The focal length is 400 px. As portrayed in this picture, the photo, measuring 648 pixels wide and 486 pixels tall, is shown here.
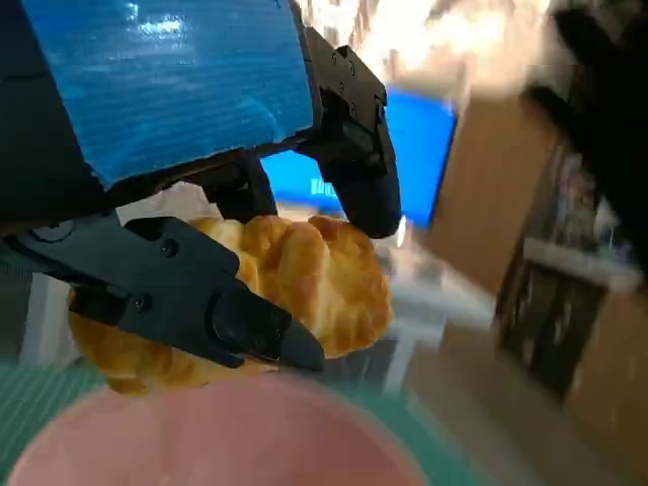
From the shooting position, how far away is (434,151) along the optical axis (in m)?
1.082

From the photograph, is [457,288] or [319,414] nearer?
[319,414]

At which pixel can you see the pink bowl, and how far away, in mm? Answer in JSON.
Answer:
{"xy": [204, 436], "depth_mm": 251}

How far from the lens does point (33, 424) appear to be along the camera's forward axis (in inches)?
11.86

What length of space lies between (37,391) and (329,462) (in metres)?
0.263

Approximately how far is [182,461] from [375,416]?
0.280m

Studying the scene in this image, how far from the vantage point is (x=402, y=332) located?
0.961 m

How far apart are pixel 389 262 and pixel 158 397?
0.886 meters

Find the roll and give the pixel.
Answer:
(295, 278)

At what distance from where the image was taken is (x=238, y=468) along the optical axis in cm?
25.3

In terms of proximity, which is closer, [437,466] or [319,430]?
[319,430]

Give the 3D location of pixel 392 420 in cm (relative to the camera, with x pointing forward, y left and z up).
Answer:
(46.7, -8.2, -20.7)

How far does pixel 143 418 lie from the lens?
0.226 meters

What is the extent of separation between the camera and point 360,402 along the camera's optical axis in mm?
491

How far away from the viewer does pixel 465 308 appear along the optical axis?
36.88 inches

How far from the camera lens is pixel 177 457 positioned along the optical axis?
0.238 m

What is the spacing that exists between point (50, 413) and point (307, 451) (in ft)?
0.714

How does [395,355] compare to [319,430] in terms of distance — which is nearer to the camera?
[319,430]

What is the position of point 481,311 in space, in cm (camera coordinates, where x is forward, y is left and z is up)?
(94.0, -37.7, -15.6)
